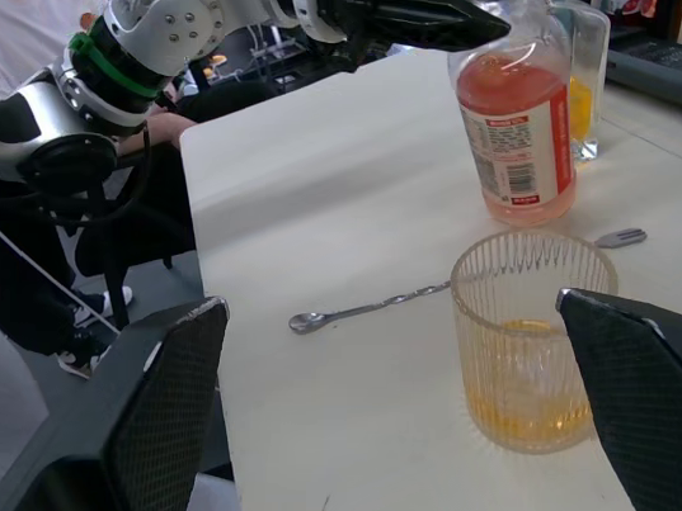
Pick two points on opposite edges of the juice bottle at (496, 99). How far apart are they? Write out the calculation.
Actual span ≈ 6.7 cm
Edges: (458, 101), (567, 98)
Span in the image = √((567 - 458)² + (101 - 98)²) = 109 px
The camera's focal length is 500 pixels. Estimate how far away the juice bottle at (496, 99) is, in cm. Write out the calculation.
Depth = focal length × actual span / span in the image = 500 × 6.7 / 109 = 30.7 cm
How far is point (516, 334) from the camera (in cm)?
19.7
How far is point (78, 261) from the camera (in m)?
1.13
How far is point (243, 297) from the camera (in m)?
0.39
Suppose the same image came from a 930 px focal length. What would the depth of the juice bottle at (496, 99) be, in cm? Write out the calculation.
Depth = focal length × actual span / span in the image = 930 × 6.7 / 109 = 57.2 cm
